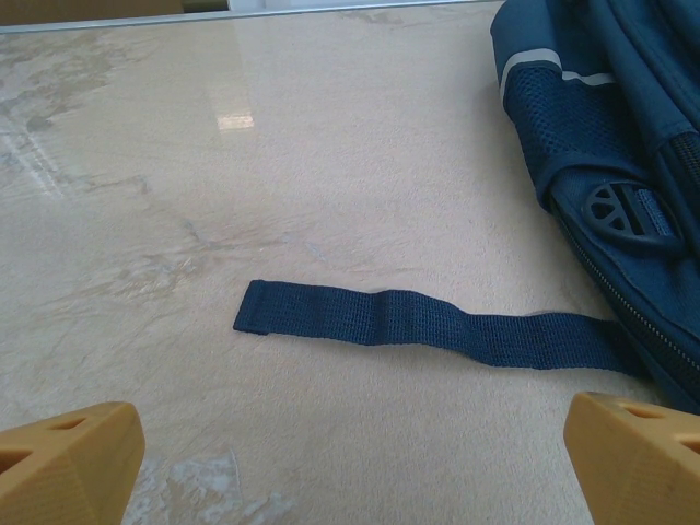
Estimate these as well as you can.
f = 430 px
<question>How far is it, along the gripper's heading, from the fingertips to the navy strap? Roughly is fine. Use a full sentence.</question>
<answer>The remaining forward travel before the fingers are even with the navy strap is 7 centimetres.</answer>
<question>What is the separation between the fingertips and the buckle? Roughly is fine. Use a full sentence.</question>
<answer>From the fingertips, the distance to the buckle comes to 15 centimetres.</answer>
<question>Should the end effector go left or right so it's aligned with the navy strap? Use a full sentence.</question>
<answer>With respect to the fingers, the navy strap is located on the right.</answer>
